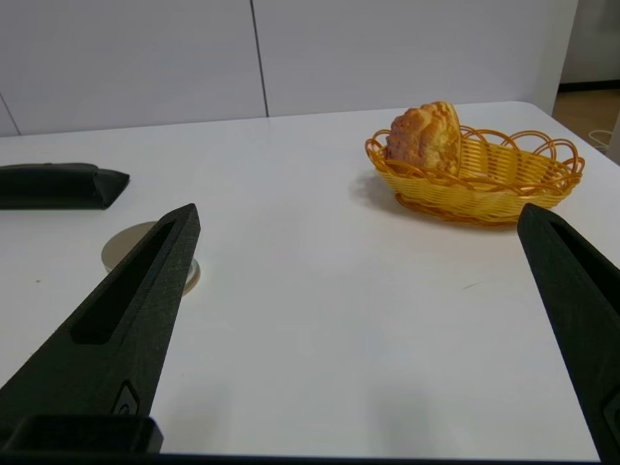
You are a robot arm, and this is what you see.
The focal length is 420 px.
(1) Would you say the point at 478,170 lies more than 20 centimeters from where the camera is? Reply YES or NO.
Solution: YES
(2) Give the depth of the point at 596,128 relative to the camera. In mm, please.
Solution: 2074 millimeters
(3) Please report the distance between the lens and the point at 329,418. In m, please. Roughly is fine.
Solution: 0.22 meters
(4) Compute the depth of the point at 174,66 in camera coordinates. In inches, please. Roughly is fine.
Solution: 24 inches
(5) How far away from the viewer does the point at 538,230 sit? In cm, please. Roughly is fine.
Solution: 10 centimeters
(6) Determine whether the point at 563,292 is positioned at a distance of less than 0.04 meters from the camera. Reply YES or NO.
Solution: NO
